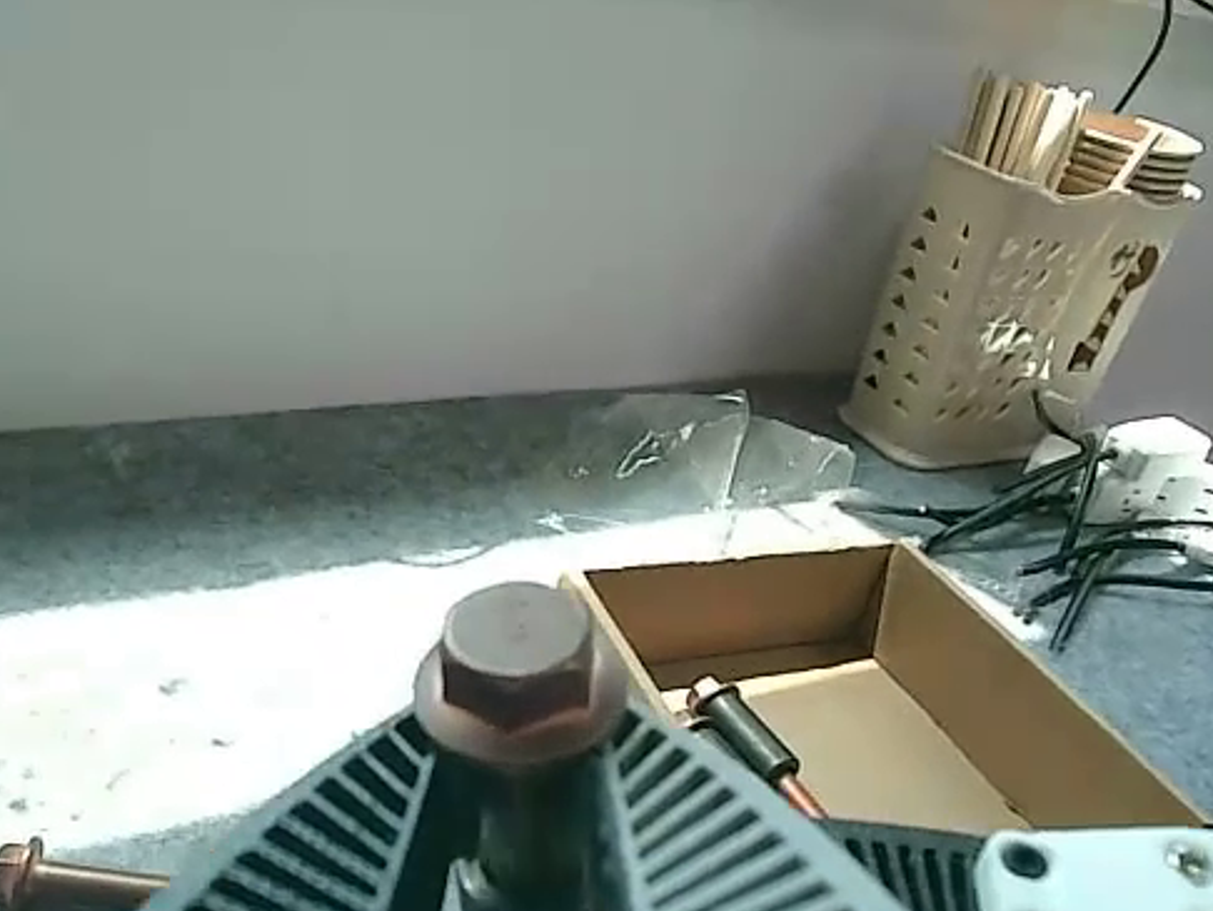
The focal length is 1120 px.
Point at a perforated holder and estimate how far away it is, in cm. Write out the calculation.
Location: (1017, 285)
Opposite edges: (950, 466), (1058, 195)
Size in pixels = √((1058 - 950)² + (466 - 195)²) = 292 px
Physical size ≈ 15.0 cm
Distance from the camera = focal length × physical size / size in pixels = 1120 × 15.0 / 292 = 57.5 cm
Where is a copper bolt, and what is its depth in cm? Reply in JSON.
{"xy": [26, 879], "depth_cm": 28.8}
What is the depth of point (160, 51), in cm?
43.0
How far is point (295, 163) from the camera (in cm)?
47.6
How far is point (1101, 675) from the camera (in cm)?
48.9
